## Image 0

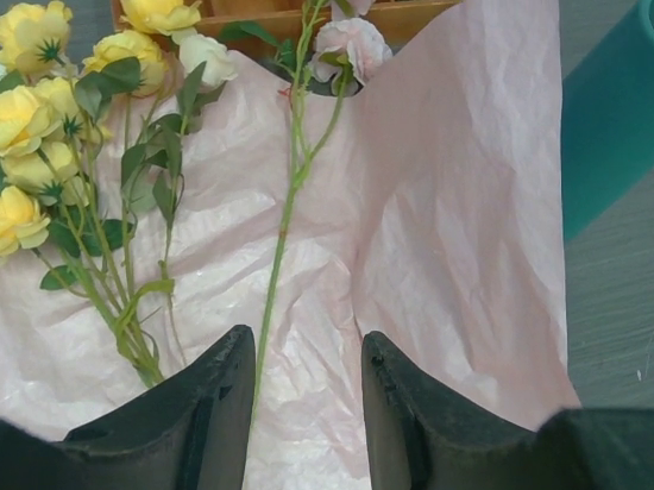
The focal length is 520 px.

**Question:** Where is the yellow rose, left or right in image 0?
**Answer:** left

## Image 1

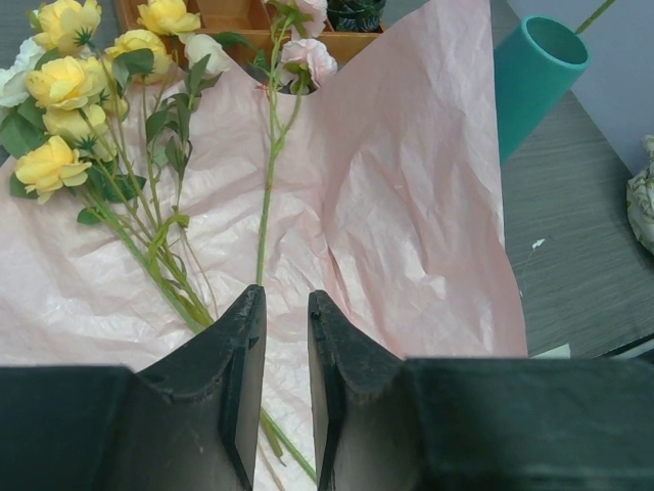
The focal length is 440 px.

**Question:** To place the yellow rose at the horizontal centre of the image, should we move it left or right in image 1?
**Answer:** right

